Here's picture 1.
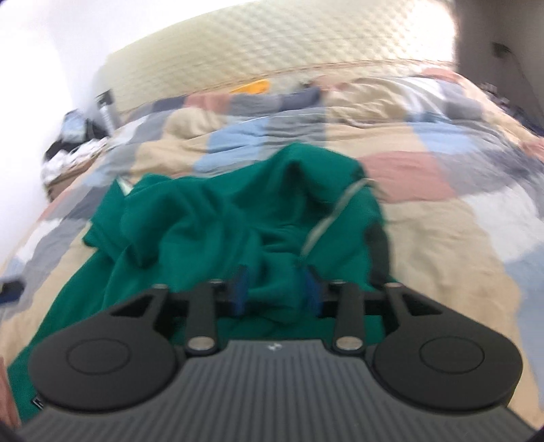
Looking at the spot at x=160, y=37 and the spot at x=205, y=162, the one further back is the spot at x=160, y=37.
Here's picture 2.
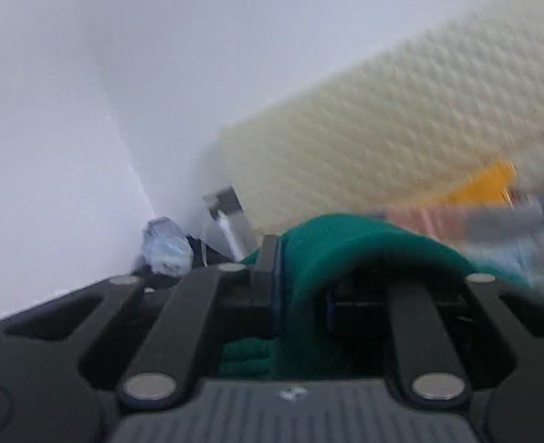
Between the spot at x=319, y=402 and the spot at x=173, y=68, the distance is 170.4 cm.
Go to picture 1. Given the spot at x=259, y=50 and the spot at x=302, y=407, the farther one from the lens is the spot at x=259, y=50.
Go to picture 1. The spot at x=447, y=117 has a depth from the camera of 59.3 cm.
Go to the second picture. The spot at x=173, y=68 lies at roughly 163.5 cm from the camera.
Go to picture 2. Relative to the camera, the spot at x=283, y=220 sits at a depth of 149.2 cm.
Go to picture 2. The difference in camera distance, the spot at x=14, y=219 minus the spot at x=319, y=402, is 130.5 cm.
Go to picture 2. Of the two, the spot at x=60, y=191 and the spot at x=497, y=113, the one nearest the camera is the spot at x=497, y=113.
